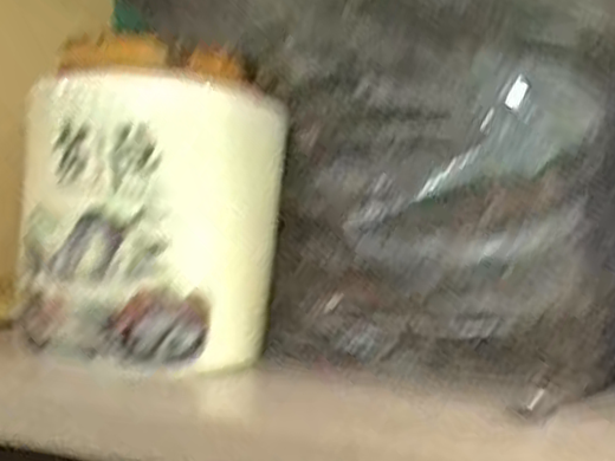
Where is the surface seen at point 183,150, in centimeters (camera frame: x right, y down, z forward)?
(-4.6, -3.0, 31.3)

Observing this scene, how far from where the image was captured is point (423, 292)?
1.221 ft

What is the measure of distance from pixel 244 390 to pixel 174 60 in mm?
139

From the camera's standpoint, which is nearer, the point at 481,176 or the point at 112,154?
the point at 112,154

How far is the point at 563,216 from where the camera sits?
1.226 ft

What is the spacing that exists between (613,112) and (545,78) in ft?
0.11

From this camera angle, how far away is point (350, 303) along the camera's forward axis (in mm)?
382

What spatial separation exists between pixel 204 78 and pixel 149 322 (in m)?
0.10

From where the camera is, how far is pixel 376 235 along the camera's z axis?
0.37 metres

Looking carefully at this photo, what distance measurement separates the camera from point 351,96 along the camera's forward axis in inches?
15.06

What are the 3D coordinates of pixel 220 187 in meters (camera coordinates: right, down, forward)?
(-0.033, -0.017, 0.323)

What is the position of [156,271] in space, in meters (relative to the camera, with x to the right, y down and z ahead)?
(-0.056, 0.015, 0.315)

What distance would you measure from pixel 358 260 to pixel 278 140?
0.07 metres

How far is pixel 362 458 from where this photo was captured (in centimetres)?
23.9

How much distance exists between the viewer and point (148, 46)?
315 mm

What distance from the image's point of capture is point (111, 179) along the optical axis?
31.2 centimetres

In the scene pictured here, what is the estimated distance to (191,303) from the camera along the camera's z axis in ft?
1.05

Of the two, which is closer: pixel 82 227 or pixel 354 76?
pixel 82 227

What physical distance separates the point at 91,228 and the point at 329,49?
0.15m

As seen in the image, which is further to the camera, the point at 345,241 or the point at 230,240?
the point at 345,241

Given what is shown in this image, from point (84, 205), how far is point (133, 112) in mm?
39
